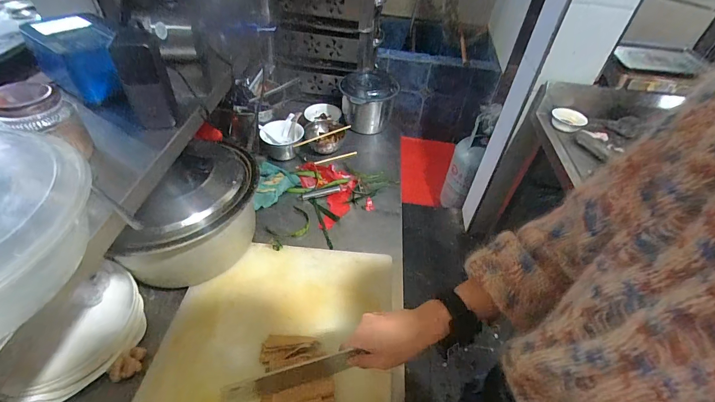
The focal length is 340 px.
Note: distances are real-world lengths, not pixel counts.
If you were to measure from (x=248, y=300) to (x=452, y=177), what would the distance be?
4.670ft

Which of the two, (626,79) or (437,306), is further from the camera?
(626,79)

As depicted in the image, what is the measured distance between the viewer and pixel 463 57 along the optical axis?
2.39m

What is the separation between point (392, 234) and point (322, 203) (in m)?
0.19

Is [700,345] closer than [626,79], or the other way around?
[700,345]

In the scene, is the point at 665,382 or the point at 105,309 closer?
the point at 665,382

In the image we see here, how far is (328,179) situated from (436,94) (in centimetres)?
177.5

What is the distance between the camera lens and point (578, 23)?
1104mm

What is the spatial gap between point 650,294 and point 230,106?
35.70 inches

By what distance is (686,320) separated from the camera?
21.0 centimetres

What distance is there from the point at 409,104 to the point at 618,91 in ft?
4.23

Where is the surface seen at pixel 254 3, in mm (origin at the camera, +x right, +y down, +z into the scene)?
(-274, -525, 915)

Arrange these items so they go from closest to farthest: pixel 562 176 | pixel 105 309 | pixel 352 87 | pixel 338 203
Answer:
pixel 105 309, pixel 338 203, pixel 352 87, pixel 562 176

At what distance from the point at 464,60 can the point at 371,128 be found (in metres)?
1.63

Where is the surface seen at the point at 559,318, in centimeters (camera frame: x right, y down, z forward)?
(19.2, 11.2, 32.7)

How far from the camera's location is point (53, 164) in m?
0.35

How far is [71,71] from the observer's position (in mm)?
543

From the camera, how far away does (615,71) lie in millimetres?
1208

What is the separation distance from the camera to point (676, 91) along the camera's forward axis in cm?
119.0

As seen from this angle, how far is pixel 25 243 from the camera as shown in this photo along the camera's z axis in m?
0.29

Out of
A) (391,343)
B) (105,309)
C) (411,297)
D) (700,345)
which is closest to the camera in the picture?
(700,345)

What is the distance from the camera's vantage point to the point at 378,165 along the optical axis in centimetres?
105.0

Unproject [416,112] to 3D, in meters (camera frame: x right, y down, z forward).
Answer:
(0.418, -0.624, 2.426)
